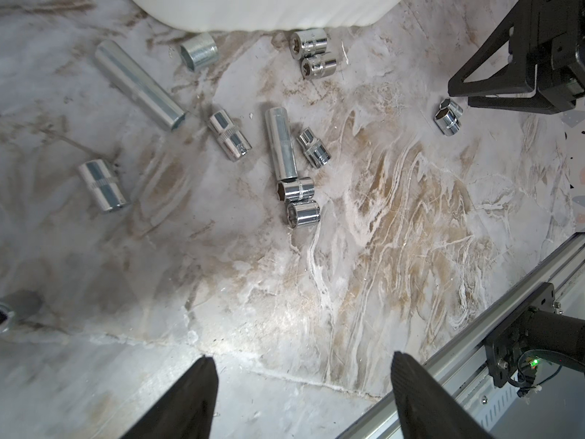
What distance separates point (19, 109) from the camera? It's about 13.5 centimetres away.
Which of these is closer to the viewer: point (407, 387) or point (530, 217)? It looks like point (407, 387) is nearer.
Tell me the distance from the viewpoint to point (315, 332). Its depth is about 20.2 centimetres.
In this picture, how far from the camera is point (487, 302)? Depth: 31.2 centimetres.
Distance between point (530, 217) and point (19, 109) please About 56.2 centimetres, straight-line.
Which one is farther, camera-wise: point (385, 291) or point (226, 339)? Point (385, 291) is further away.
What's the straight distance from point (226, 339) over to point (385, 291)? Estimated: 15.2 centimetres.
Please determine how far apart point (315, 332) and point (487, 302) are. They're about 26.6 centimetres apart.
